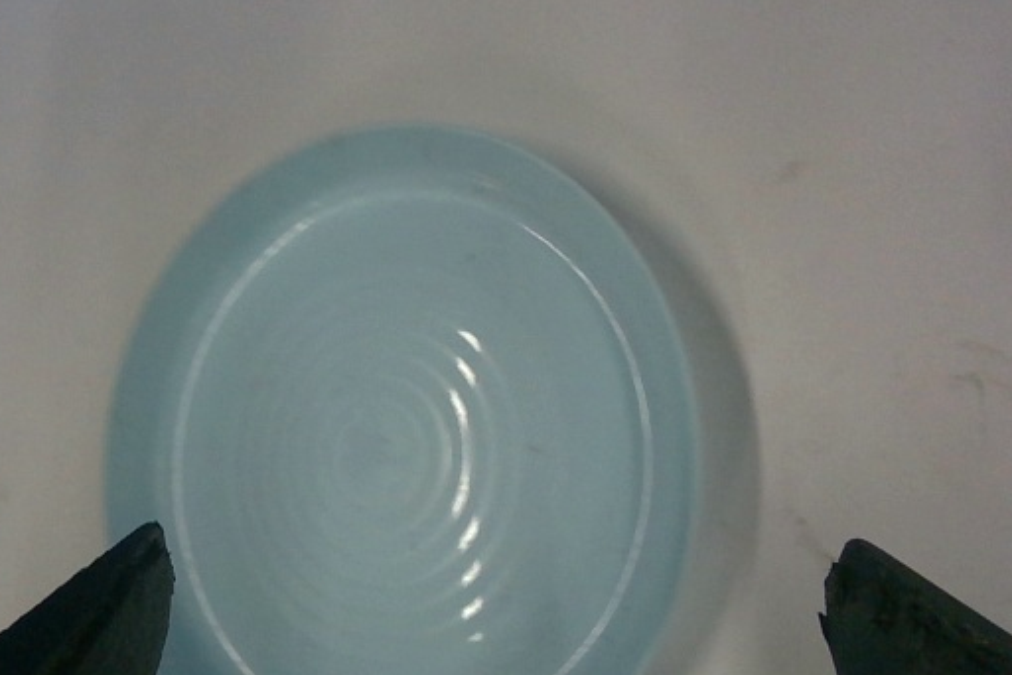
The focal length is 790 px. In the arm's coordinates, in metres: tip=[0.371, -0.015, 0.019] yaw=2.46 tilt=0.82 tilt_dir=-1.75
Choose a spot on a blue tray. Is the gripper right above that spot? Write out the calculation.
Blue tray: at (413, 458)
Spot straight below the gripper: (654, 539)
Offset right in the image ≈ -0.067 m
Offset up in the image ≈ 0.020 m
Image right, in the arm's axes = (cos(yaw), sin(yaw)) = (cos(2.46), sin(2.46)) = (-0.777, 0.630)
Image up, in the arm's axes = (-sin(yaw), cos(yaw)) = (-0.630, -0.777)
Move = offset right * image right + offset up * image up = -0.067 * (-0.777, 0.630) + 0.020 * (-0.630, -0.777) = (0.039, -0.058) m
Target = tip + move = (0.371, -0.015) + (0.039, -0.058) = (0.410, -0.073) m
Length of the move = sqrt(0.039^2 + (-0.058)^2) = 0.070 m
Lined up (within 0.02 m)? 0.070 >= 0.02, so no
